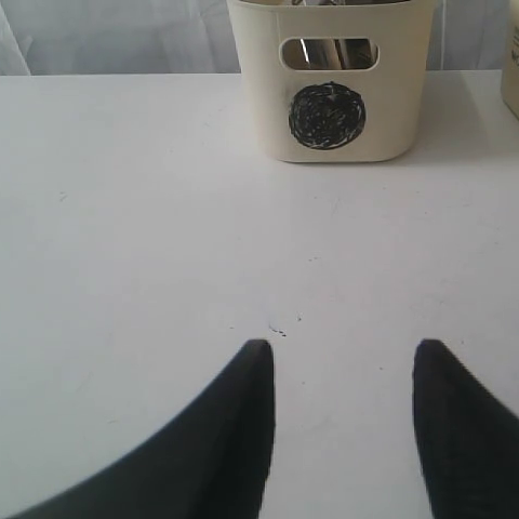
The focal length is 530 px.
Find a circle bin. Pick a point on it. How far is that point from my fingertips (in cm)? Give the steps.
Where the fingertips would meet: pixel (344, 377), depth ~ 12.0 cm
Circle bin: pixel (344, 114), depth ~ 46.0 cm
Forward = object depth - fingertip depth = 46.0 - 12.0 = 34.0 cm
Right of the fingertips ~ 0.4 cm
Down from the fingertips ~ -13.7 cm
Total distance = sqrt(forward**2 + right**2 + down**2) = sqrt(34.0**2 + 0.4**2 + (-13.7)**2) = 36.7 cm
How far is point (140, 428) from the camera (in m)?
0.280
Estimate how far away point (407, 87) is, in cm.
45.5
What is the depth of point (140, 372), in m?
0.309
